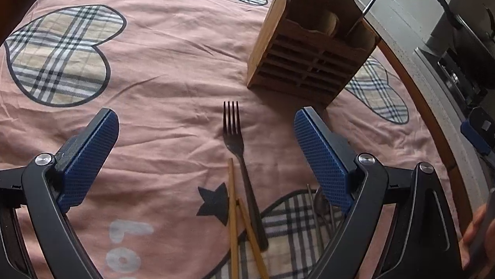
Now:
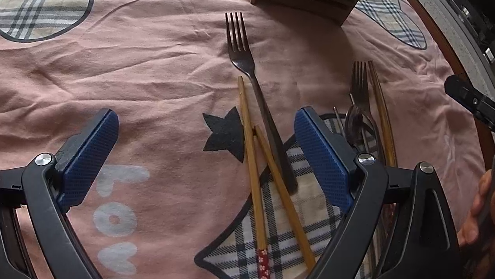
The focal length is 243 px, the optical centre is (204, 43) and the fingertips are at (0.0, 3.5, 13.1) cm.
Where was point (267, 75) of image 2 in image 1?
[253, 157]
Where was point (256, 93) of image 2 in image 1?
[242, 172]
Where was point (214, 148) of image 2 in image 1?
[204, 214]
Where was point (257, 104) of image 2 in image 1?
[242, 181]
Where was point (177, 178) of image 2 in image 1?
[174, 234]
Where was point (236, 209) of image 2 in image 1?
[217, 259]
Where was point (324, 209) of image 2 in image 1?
[289, 264]
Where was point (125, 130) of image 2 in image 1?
[135, 195]
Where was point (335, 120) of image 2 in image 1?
[306, 195]
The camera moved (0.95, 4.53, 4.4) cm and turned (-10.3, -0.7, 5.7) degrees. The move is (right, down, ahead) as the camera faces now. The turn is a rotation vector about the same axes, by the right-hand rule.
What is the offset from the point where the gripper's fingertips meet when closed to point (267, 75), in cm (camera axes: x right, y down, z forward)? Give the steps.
Same point in image 1: (253, 157)
Lens distortion: too large to triangulate
Estimated depth ≈ 21.9 cm
Right of the camera ≈ 5.9 cm
Down from the camera ≈ 3.0 cm
From the fingertips = (right, down, depth) - fingertips = (5.9, 3.0, 21.9) - (0.0, 3.5, 13.1) = (5.9, -0.5, 8.8) cm
Would closing now pinch that exact spot? no
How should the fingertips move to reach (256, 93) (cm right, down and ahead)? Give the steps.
Same point in image 1: (242, 172)
Lens distortion: too large to triangulate
Estimated depth ≈ 20.3 cm
Right of the camera ≈ 4.5 cm
Down from the camera ≈ 4.4 cm
From the fingertips = (right, down, depth) - fingertips = (4.5, 4.4, 20.3) - (0.0, 3.5, 13.1) = (4.5, 0.9, 7.2) cm
Would closing now pinch that exact spot? no
